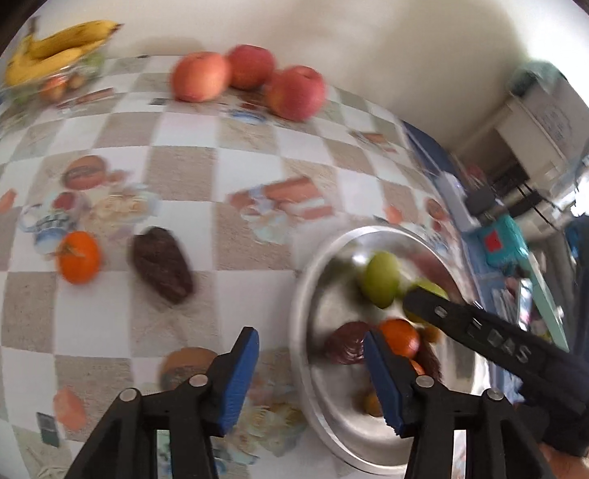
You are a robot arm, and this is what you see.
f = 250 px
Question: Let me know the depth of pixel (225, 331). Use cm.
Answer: It's roughly 16.3 cm from the lens.

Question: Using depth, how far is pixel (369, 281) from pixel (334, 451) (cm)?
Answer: I get 13.8 cm.

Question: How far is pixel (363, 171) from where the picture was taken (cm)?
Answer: 30.2 cm, roughly.

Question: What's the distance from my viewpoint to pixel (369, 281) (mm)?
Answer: That's 203 mm.

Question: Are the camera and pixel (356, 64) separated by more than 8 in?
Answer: Yes.

